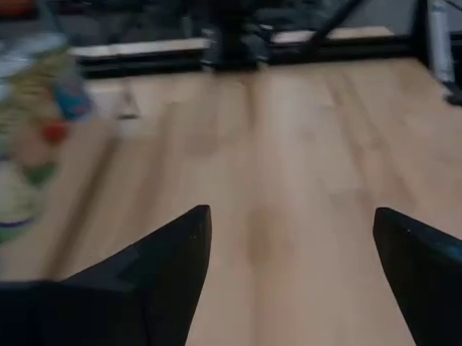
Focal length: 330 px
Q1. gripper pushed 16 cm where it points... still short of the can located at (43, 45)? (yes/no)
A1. yes

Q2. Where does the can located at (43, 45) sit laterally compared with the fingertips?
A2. 29.4 cm left

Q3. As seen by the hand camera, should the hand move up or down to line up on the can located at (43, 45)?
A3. up

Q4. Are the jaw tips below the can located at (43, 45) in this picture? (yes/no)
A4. yes

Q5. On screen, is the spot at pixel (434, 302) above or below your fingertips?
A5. below

